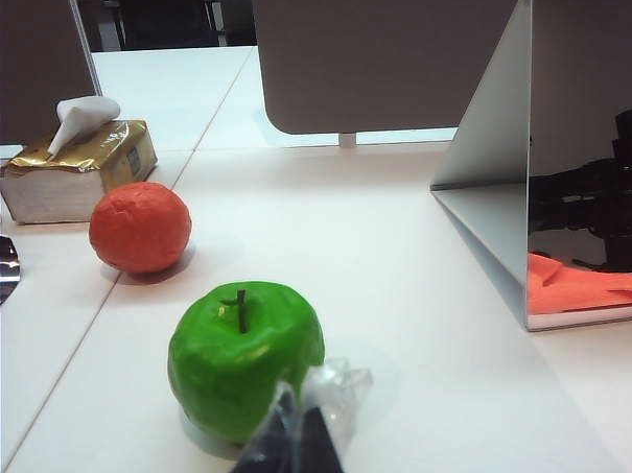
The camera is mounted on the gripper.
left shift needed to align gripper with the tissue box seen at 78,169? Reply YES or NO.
YES
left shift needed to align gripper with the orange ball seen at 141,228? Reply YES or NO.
YES
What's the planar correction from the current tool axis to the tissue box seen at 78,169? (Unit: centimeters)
left 23.5 cm, down 8.9 cm
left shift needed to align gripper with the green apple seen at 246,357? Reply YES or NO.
YES
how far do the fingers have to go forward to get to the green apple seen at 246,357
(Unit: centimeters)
9.5 cm
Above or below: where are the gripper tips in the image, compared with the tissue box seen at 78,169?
below
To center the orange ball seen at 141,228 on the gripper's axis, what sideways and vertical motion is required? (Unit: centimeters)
left 14.1 cm, down 9.3 cm
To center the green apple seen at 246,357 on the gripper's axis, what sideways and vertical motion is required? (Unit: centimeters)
left 3.6 cm, down 8.0 cm
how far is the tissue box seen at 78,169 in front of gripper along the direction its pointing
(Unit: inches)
13.3 in
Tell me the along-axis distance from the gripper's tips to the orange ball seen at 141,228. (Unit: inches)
9.3 in
